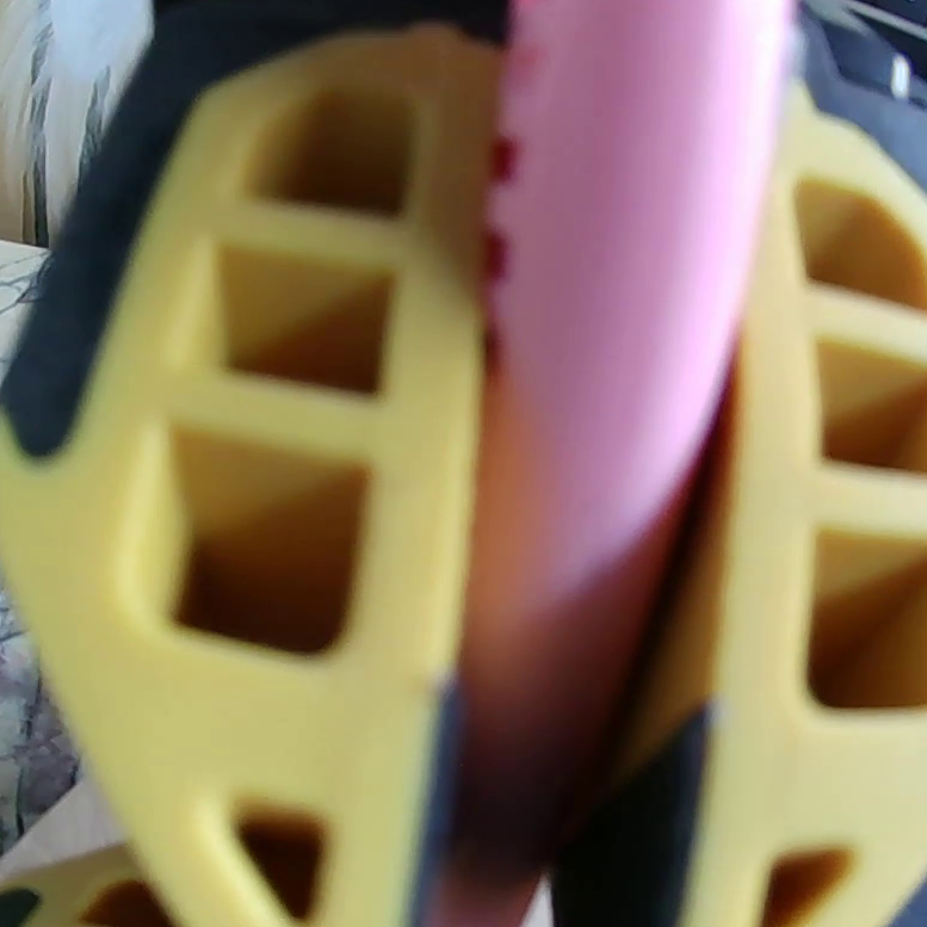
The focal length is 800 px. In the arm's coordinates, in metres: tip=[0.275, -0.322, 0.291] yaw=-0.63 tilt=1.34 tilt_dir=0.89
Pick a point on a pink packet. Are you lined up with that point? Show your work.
Pink packet: pixel (641, 206)
Spot straight below the gripper: (386, 803)
Error right in the picture: about -0.004 m
Error up in the picture: about -0.010 m (measured in the arm's xy plane; from this camera angle, the point appears above the landing spot)
Picture right, in the arm's axes = (cos(yaw), sin(yaw)) = (cos(-0.63), sin(-0.63)) = (0.808, -0.589)
Picture up, in the arm's axes = (-sin(yaw), cos(yaw)) = (0.589, 0.808)
Move = error right * picture right + error up * picture up = -0.004 * (0.808, -0.589) + (-0.010) * (0.589, 0.808) = (-0.009, -0.006) m
Target = tip + move = (0.275, -0.322) + (-0.009, -0.006) = (0.266, -0.328) m
Length of the move = sqrt((-0.009)^2 + (-0.006)^2) = 0.011 m
Lined up (within 0.02 m)? 0.011 < 0.02, so yes
